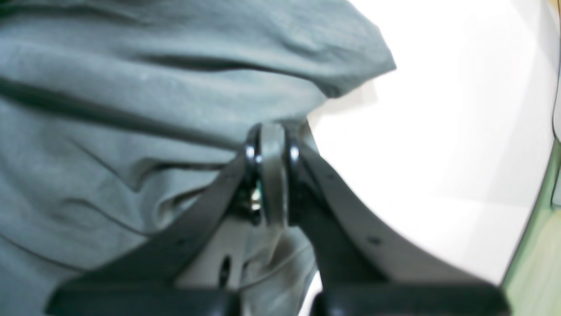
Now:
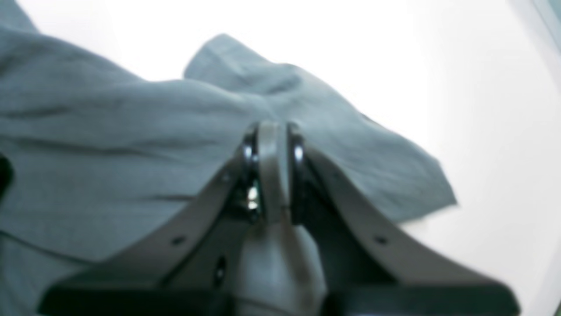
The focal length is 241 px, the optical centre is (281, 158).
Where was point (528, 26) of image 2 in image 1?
out of view
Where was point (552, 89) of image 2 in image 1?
out of view
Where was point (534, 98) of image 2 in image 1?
out of view
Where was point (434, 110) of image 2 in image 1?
out of view
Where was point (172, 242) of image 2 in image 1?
on the gripper
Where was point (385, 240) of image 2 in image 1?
on the gripper
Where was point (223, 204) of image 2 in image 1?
on the gripper
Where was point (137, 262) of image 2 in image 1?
on the gripper
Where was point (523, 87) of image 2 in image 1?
out of view
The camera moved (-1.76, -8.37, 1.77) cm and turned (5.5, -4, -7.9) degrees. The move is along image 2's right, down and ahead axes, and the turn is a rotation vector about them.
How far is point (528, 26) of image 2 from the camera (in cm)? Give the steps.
Same point in image 1: out of view, so can't triangulate
Estimated depth: about 26.5 cm
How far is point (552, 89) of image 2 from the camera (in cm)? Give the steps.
Same point in image 1: out of view, so can't triangulate
Estimated depth: about 27.5 cm
